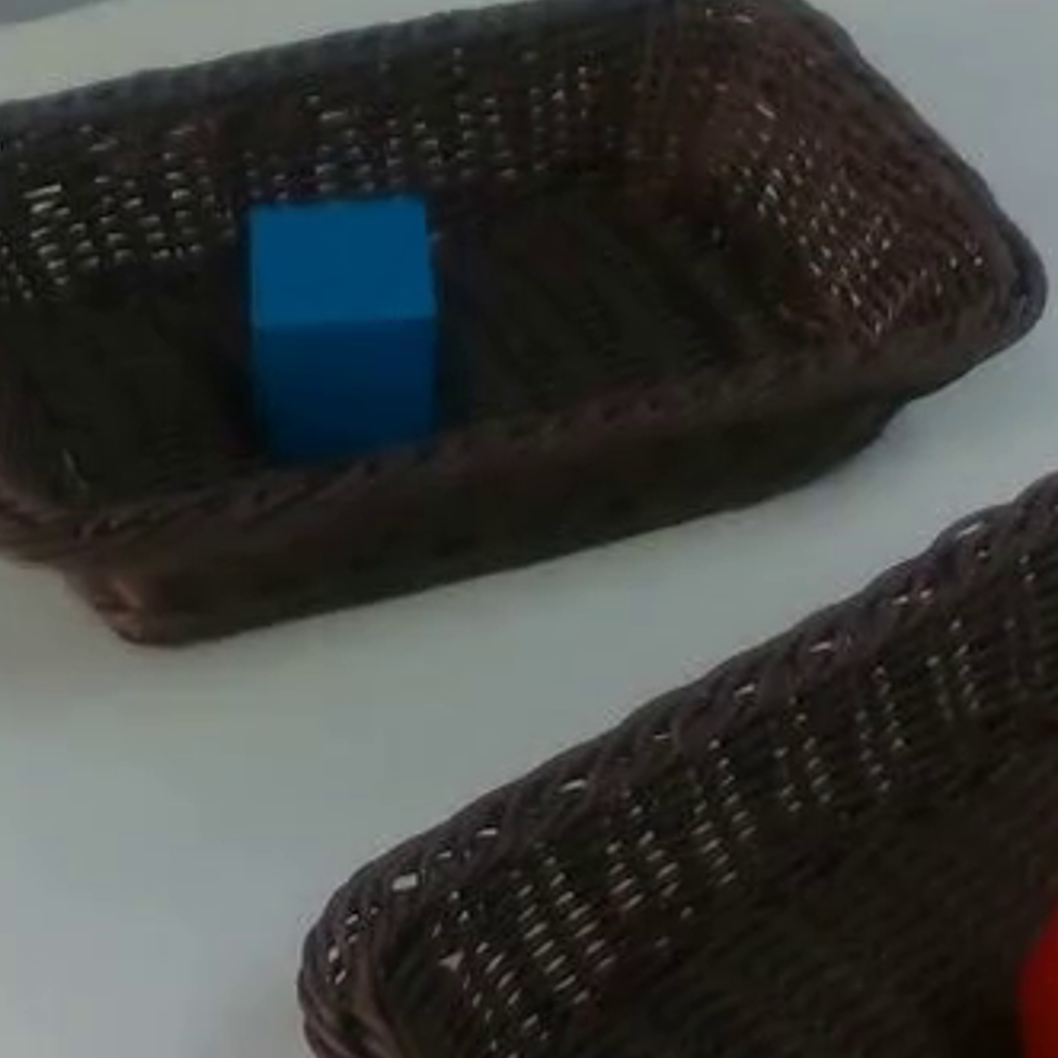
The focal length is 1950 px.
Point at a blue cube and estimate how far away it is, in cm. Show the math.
Location: (340, 266)
Edge pixels: (254, 334), (436, 326)
Span in pixels = √((436 − 254)² + (334 − 326)²) = 182 px
Actual span ≈ 4.8 cm
Distance = focal length × actual span / span in pixels = 1950 × 4.8 / 182 = 51.4 cm
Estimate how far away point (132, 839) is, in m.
0.493
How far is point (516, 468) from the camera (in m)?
0.489
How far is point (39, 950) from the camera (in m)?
0.473
